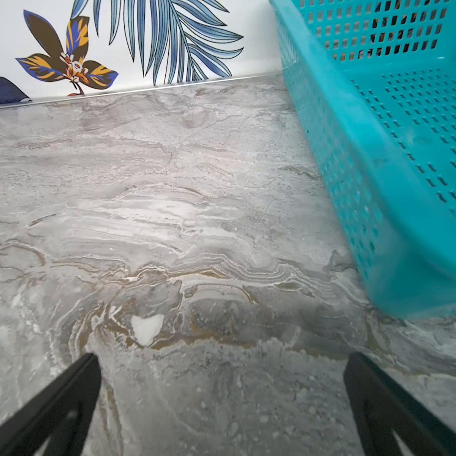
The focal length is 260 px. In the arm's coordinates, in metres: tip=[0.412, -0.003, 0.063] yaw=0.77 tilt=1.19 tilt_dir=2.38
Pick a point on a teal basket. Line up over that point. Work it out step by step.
Teal basket: at (446, 97)
Going straight down, the gripper lands at: (235, 396)
Offset right in the picture ≈ 0.225 m
Offset up in the picture ≈ 0.246 m
Picture right, in the arm's axes = (cos(yaw), sin(yaw)) = (cos(0.77), sin(0.77)) = (0.718, 0.696)
Picture up, in the arm's axes = (-sin(yaw), cos(yaw)) = (-0.696, 0.718)
Move = offset right × picture right + offset up × picture up = 0.225 × (0.718, 0.696) + 0.246 × (-0.696, 0.718) = (-0.010, 0.333) m
New position = tip + move = (0.412, -0.003) + (-0.010, 0.333) = (0.402, 0.330) m
Distance to move = √((-0.010)² + 0.333²) = 0.333 m
Lined up before moving (within 0.02 m)? 0.333 ≥ 0.02, so no
